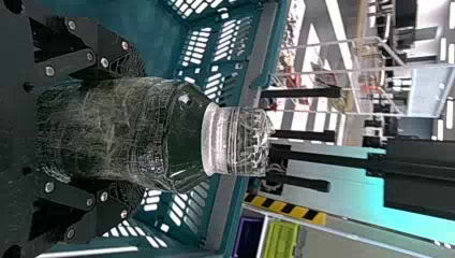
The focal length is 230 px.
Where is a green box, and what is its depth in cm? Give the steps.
Position in the image: (282, 239)
Edges: (266, 237), (295, 243)
Apparent size = √((295 − 266)² + (243 − 237)²) = 30 px
Real size ≈ 20.6 cm
Distance = focal length × real size ÷ apparent size = 230 × 20.6 ÷ 30 = 157.9 cm
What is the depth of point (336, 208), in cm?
175.2
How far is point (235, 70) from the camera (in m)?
0.40
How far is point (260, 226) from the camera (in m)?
1.84
